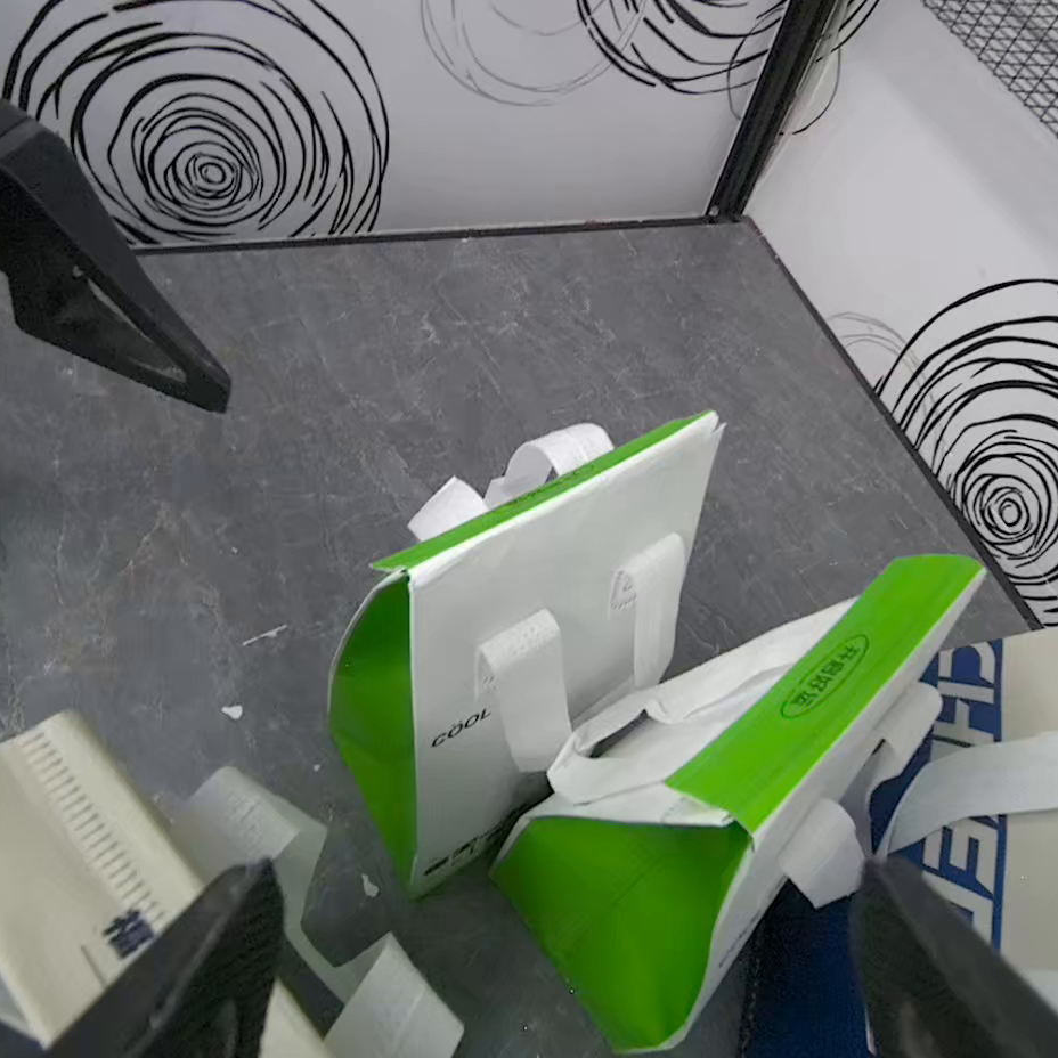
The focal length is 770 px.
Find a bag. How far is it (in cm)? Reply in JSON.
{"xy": [512, 624], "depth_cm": 23.9}
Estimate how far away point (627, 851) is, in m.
0.297
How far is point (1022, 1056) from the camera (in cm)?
6.5
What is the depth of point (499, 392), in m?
0.606
